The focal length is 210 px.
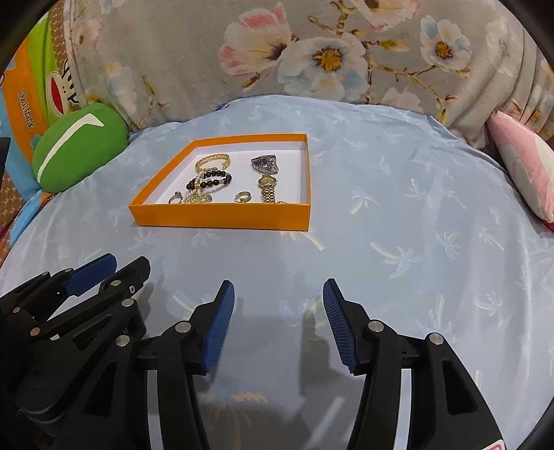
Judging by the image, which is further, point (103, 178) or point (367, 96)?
point (367, 96)

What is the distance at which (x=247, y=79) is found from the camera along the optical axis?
16.83 inches

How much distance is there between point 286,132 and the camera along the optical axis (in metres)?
0.386

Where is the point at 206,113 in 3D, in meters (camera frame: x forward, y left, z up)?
(0.505, 0.199, 0.330)

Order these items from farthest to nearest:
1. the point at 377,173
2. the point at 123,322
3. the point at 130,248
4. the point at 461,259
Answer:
1. the point at 377,173
2. the point at 130,248
3. the point at 461,259
4. the point at 123,322

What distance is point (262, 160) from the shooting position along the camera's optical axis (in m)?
0.301

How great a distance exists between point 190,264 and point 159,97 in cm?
54.4

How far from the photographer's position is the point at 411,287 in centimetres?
14.9

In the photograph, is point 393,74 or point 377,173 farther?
point 393,74

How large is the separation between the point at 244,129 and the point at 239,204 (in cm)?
29.1

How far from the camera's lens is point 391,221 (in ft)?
0.686

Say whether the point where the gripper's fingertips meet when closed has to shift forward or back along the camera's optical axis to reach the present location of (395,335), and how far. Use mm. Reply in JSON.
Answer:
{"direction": "back", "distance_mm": 62}

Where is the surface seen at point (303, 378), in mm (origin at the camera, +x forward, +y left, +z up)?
(109, -15, -90)

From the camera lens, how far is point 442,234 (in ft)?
0.628

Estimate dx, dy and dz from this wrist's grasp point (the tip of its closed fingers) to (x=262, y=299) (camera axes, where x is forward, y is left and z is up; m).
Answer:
(0.025, 0.013, -0.013)

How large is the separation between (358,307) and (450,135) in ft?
1.983

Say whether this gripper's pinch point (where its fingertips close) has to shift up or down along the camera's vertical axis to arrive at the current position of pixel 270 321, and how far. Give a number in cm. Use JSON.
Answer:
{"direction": "down", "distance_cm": 2.5}

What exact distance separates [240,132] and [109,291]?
0.404 metres

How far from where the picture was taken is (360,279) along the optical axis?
16.1 centimetres

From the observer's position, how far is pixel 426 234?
191 millimetres

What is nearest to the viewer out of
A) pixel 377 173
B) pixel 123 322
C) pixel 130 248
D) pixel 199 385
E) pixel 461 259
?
pixel 123 322

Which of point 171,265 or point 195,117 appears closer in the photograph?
point 171,265

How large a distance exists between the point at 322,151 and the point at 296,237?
0.203 m

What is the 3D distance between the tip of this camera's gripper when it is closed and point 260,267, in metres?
0.050

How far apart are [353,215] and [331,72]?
1.320 feet

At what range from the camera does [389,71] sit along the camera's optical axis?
1.168 feet

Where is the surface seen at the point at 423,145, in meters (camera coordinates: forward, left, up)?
(0.325, -0.285, 0.172)
